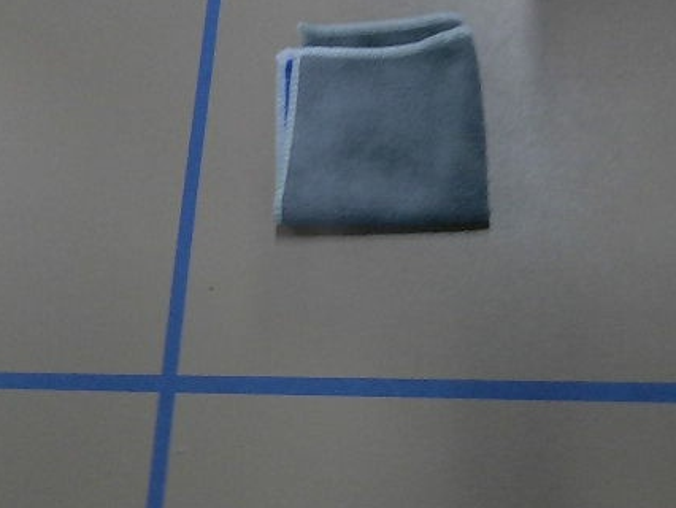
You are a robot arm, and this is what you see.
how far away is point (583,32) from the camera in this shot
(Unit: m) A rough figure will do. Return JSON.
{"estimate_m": 0.44}
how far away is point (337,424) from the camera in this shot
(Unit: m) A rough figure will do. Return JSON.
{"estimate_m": 0.40}
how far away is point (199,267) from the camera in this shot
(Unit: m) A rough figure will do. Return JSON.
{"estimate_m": 0.44}
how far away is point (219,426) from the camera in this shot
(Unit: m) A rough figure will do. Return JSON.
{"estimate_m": 0.41}
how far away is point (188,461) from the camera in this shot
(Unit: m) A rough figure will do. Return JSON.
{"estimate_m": 0.41}
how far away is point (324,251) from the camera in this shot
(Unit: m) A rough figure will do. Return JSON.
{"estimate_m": 0.43}
